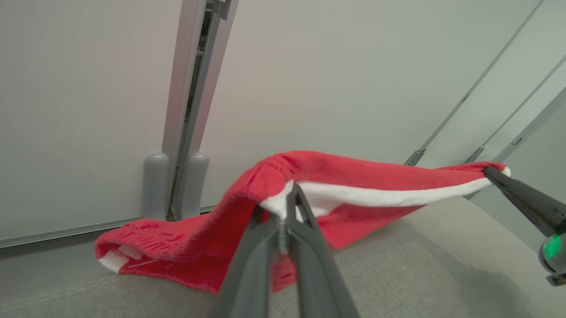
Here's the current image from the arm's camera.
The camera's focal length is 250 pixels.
1. For this image, determine the depth of the spot at pixel (x=99, y=125). Report lengths in inches. No need to be exact. Say it as you would aloud.
Thirteen inches.
2. Quick one: depth of the spot at pixel (x=429, y=314), in inches? No need to be exact. Say it as you would aloud.
Nine inches.
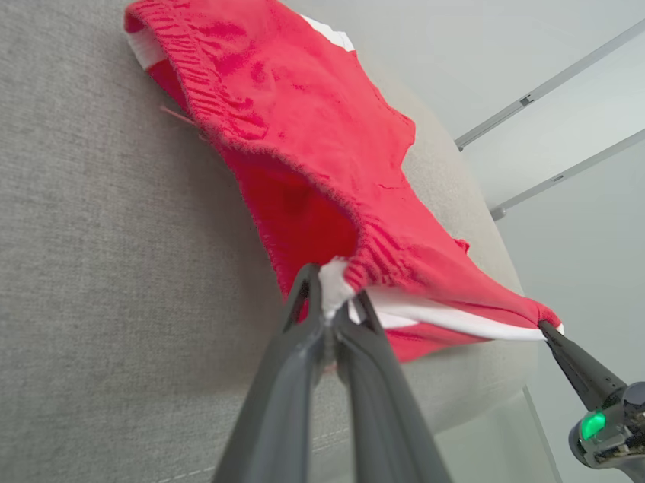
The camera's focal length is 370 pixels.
3. For this image, determine the depth of the spot at pixel (x=209, y=42). Report lengths in inches. No need to be exact. Say it as you would aloud.
Seven inches.
4. Quick one: depth of the spot at pixel (x=437, y=68), in inches? No need to be exact. Say it as you would aloud.
Forty inches.
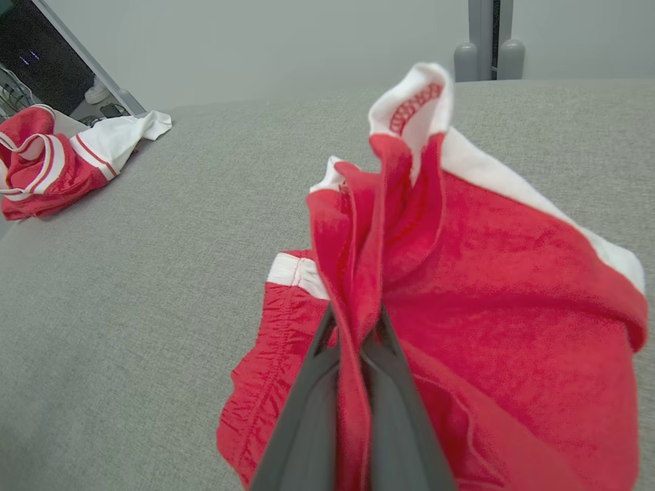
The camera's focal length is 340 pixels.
5. For this image, determine the depth of the spot at pixel (x=53, y=44). Report lengths in inches. No need to be exact. Say it as you would aloud.
Sixty-five inches.
6. Quick one: depth of the spot at pixel (x=522, y=358), in inches? No need to be exact. Say it as you would aloud.
Five inches.
